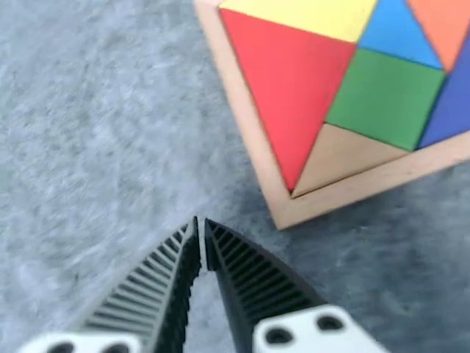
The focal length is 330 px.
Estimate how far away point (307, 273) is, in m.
0.132
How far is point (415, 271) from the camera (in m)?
0.123
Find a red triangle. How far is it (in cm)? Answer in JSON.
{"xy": [294, 68], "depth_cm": 14.1}
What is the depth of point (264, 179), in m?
0.139
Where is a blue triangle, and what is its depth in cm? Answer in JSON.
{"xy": [393, 33], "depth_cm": 13.1}
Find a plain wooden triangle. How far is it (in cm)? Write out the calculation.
Location: (341, 154)
Edges: (331, 125), (350, 175)
Size in the image = sqrt((350 - 331)^2 + (175 - 125)^2) = 53 px
True size: about 2.1 cm
Distance from the camera = focal length * true size / size in the image = 330 * 2.1 / 53 = 13.1 cm
